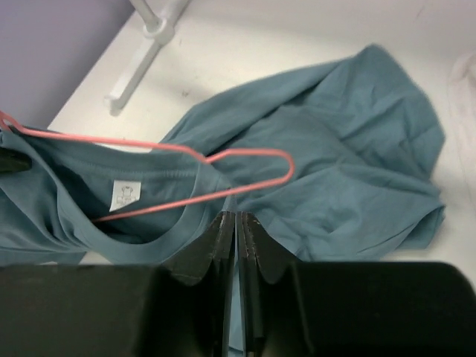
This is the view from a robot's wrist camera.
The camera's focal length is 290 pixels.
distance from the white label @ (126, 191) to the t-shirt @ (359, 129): 10.9 in.
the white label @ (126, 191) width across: 1.0 in.
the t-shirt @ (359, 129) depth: 14.1 in.
